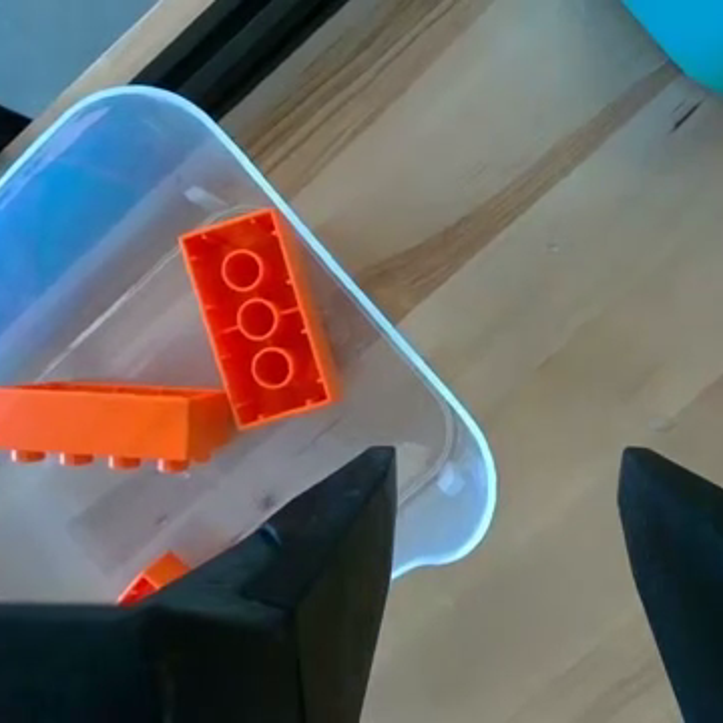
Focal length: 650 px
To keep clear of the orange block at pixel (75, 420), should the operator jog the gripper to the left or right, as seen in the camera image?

right

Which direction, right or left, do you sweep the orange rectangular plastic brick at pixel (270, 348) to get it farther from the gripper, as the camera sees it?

left

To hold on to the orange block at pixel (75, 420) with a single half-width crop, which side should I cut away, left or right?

right

